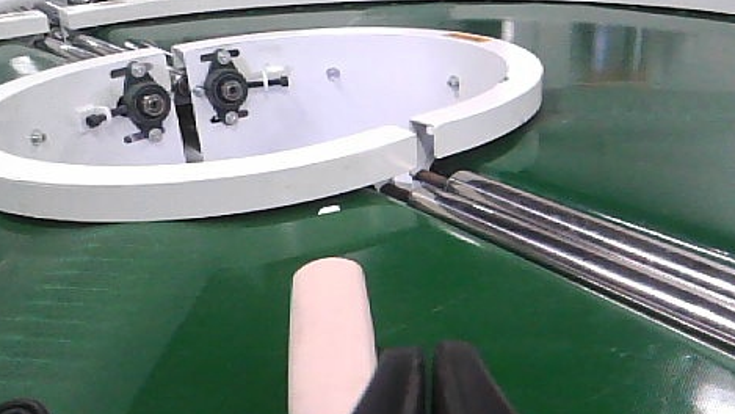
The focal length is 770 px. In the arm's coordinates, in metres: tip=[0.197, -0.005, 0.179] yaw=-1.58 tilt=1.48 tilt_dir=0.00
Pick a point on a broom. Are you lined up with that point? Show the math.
Broom: pixel (329, 330)
Spot straight below the gripper: below the picture
Offset right in the picture: about -0.045 m
Offset up in the picture: about 0.195 m
Picture right, in the arm's axes = (cos(yaw), sin(yaw)) = (cos(-1.58), sin(-1.58)) = (-0.009, -1.000)
Picture up, in the arm's axes = (-sin(yaw), cos(yaw)) = (1.000, -0.009)
Move = offset right * picture right + offset up * picture up = -0.045 * (-0.009, -1.000) + 0.195 * (1.000, -0.009) = (0.195, 0.043) m
New position = tip + move = (0.197, -0.005) + (0.195, 0.043) = (0.392, 0.038) m
Length of the move = sqrt(0.195^2 + 0.043^2) = 0.200 m
Lined up (within 0.02 m)? 0.200 >= 0.02, so no
